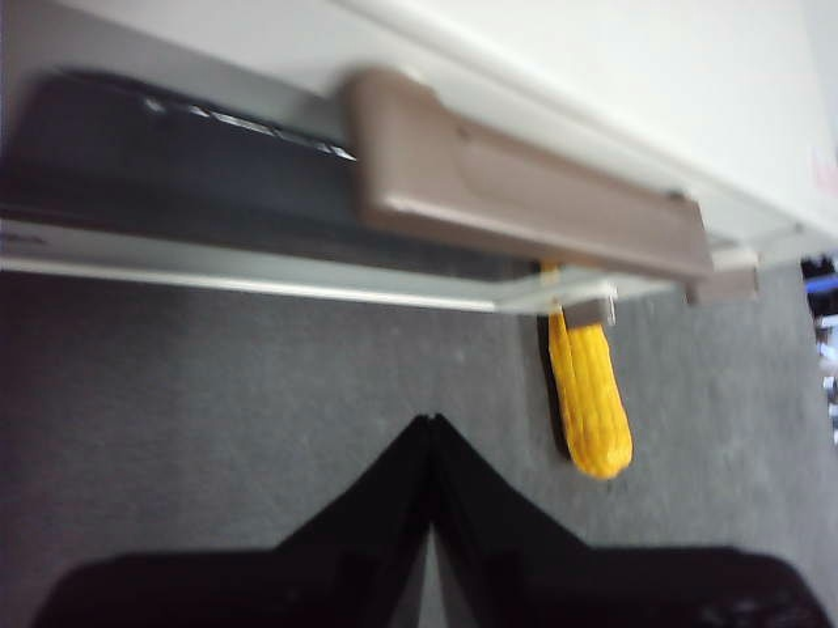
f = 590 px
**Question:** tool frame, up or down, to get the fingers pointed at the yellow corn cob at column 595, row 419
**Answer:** Down

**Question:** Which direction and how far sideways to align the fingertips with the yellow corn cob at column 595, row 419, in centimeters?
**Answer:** 11.2 cm right

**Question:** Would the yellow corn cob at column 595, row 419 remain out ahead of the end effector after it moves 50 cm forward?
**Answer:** No

